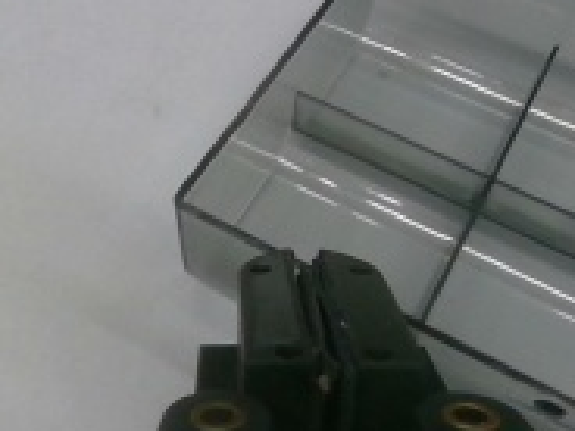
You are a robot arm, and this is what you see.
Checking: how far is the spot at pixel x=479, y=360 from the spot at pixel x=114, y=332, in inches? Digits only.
3.8
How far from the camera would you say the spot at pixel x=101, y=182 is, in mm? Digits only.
209
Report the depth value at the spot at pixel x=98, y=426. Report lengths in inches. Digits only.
6.6
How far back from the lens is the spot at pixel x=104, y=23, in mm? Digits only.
247
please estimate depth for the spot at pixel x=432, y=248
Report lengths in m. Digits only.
0.204
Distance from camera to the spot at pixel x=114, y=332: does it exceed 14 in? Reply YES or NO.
NO
